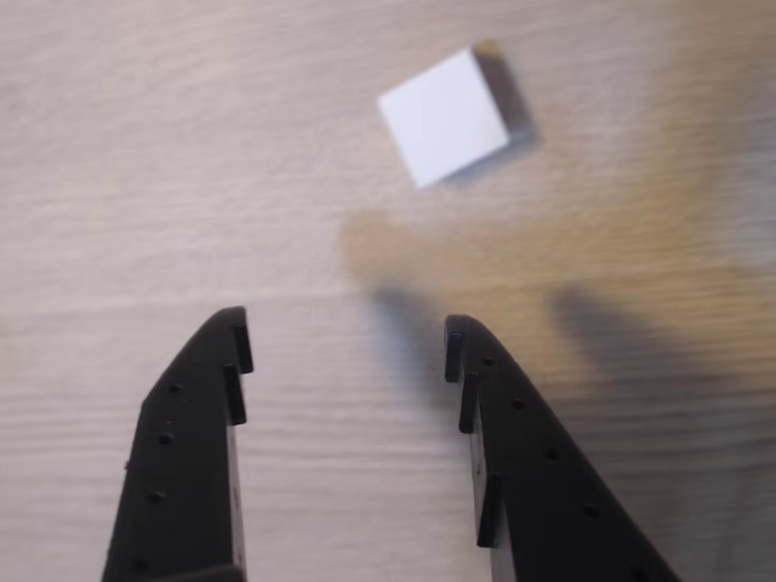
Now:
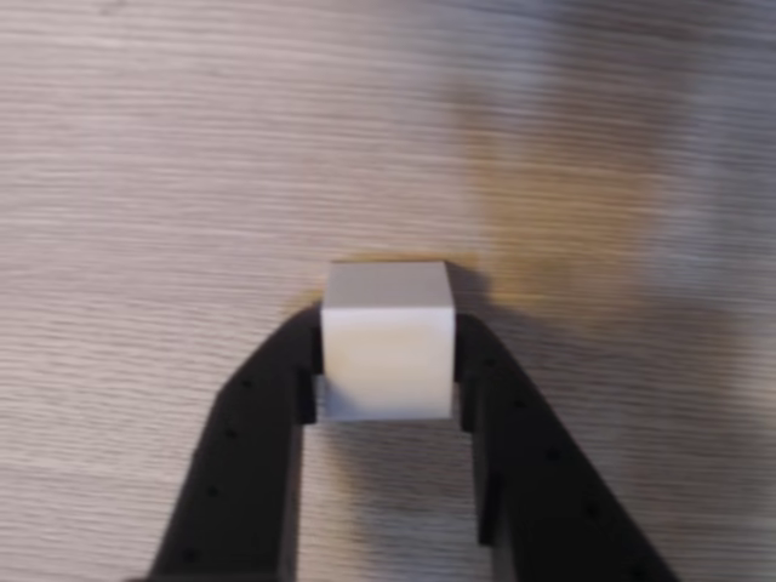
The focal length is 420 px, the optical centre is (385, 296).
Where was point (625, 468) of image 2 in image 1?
[659, 319]
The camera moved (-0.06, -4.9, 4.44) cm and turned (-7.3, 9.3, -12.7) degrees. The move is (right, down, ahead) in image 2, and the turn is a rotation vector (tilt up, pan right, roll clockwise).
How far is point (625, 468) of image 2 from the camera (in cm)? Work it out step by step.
Same point in image 1: (659, 319)
Lens distortion: small
With the camera's turn undone = (659, 319) rotated by (7.3, -9.3, 12.7) degrees = (565, 313)
Parallax in y = 313 - 468 = -155 px
Pixels from centre = 313 - 296 = 17 px
Depth = (focal length × move down - pixels from centre × move ahead) / parallax = (420 × (-4.9) - 17 × 4.44) / (-155) = (-2058 - 75.48) / (-155) = -2133.48 / (-155) = 13.8 cm
